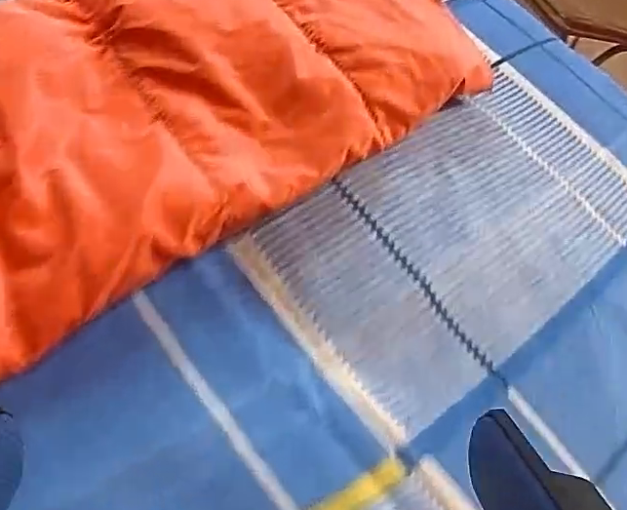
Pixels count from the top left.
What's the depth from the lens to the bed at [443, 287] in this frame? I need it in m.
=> 0.187 m.
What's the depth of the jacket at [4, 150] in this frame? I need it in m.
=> 0.160 m.
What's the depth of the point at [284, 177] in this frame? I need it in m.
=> 0.189 m.
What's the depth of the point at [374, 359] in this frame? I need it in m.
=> 0.169 m.
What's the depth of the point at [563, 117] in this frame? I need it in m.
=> 0.256 m.
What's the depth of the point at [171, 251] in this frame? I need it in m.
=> 0.167 m.
